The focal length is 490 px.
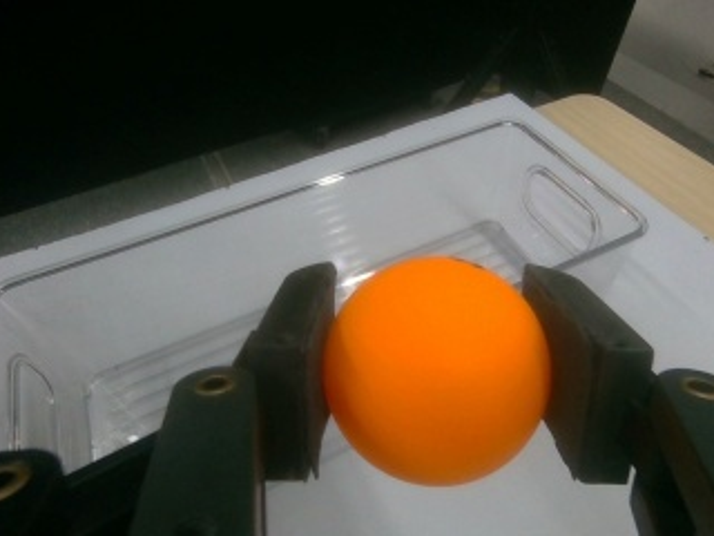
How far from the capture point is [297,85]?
4.372 ft

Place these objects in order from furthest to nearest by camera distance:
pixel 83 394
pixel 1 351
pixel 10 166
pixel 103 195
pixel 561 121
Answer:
pixel 103 195 → pixel 10 166 → pixel 561 121 → pixel 83 394 → pixel 1 351

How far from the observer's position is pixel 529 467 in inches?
8.25

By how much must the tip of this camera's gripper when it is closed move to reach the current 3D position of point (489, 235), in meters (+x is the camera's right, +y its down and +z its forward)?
(0.068, -0.027, 0.188)

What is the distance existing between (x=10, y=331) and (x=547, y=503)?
0.756 feet

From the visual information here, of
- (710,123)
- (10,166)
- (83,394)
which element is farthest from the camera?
(710,123)

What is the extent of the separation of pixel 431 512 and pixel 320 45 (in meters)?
1.271

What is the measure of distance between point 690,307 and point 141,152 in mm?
1305

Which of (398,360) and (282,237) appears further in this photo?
(282,237)

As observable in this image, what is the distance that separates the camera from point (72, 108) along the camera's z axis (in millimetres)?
1129

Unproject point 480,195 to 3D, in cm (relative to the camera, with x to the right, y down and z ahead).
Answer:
(7.5, -4.4, 29.0)

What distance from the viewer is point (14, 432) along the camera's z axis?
0.175m

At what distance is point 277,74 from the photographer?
1284 millimetres

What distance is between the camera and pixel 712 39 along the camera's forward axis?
6.290 feet

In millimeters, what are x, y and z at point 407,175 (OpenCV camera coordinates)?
(26, -48, 252)

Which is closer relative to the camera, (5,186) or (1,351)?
(1,351)

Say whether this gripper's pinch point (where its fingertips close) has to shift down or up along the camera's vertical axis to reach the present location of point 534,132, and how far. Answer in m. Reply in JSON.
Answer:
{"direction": "up", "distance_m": 0.076}

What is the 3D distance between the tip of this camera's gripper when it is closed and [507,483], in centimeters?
13.8

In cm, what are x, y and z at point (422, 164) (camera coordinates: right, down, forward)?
(3.4, -5.4, 25.1)

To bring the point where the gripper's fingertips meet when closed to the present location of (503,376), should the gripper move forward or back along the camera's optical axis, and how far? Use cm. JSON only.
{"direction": "back", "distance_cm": 4.6}

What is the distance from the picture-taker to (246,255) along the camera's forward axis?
0.242 metres

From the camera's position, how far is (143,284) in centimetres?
22.8

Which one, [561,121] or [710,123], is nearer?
[561,121]

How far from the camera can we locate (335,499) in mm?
207

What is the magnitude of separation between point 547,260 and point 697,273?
0.088 metres

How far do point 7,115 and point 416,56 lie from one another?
3.371ft

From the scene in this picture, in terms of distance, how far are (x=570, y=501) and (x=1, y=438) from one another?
0.215 m
